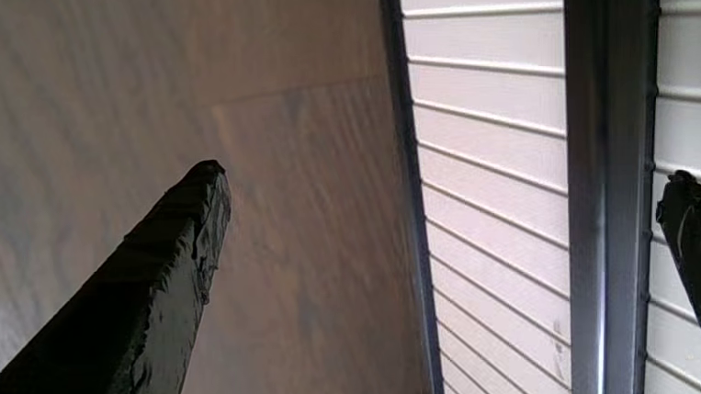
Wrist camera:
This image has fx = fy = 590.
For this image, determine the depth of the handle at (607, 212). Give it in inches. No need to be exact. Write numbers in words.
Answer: Seven inches.
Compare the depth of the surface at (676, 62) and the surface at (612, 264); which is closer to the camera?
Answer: The surface at (676, 62).
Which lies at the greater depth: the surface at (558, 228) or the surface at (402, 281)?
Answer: The surface at (402, 281).
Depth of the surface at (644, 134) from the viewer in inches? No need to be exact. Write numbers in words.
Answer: Six inches.
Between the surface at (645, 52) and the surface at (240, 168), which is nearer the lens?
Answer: The surface at (645, 52).
